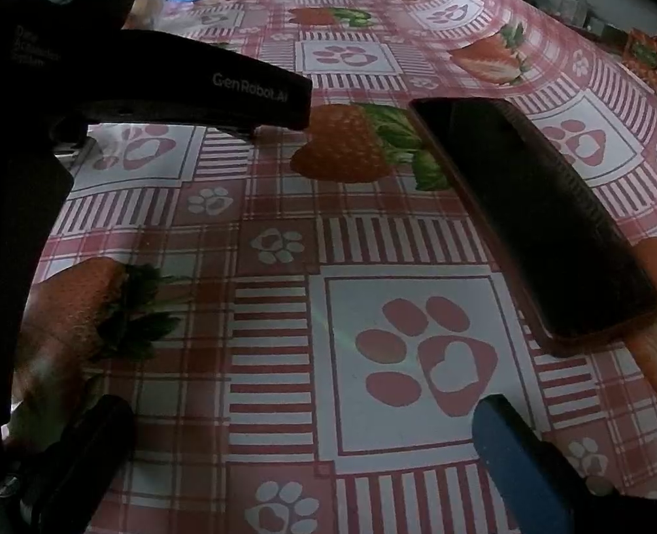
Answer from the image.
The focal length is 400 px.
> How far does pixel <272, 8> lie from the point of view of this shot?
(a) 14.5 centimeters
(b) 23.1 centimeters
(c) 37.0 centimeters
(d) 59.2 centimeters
(c)
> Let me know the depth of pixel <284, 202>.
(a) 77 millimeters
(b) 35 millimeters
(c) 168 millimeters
(c)
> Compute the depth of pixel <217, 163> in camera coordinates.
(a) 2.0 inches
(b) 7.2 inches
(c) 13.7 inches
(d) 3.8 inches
(b)
